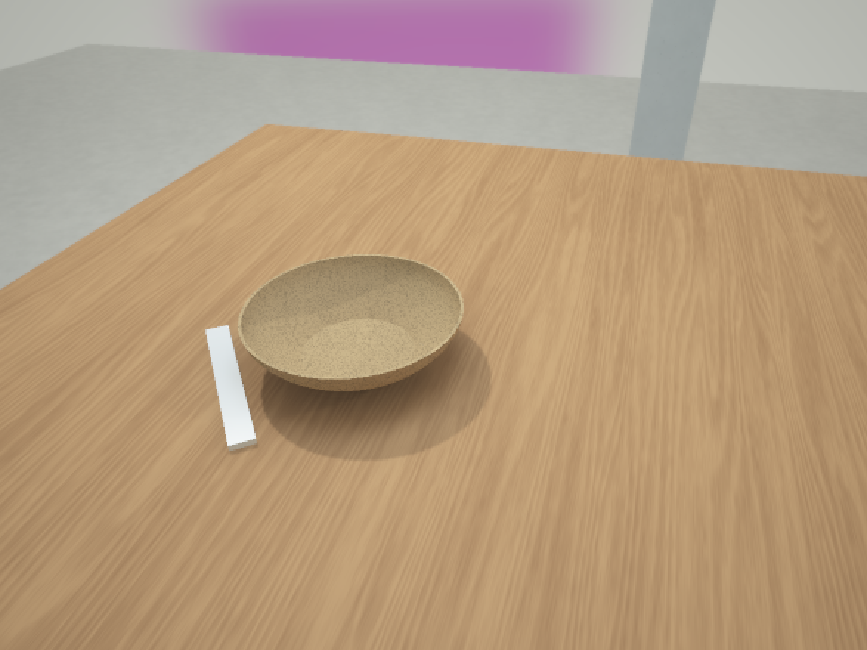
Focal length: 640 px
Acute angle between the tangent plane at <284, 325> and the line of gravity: 50 degrees
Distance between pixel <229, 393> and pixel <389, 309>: 0.149 metres
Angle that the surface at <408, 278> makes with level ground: 54 degrees
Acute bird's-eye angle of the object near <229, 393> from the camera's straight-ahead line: 20 degrees
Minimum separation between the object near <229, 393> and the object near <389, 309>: 0.025 metres
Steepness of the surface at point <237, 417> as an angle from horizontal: 0 degrees
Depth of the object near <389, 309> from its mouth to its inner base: 0.040 metres
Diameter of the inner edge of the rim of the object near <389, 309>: 0.164 metres
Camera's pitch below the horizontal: 35 degrees
